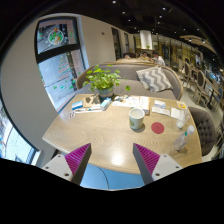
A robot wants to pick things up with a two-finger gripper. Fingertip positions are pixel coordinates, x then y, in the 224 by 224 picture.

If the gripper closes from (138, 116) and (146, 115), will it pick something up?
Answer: Yes

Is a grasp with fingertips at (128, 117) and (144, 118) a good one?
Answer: Yes

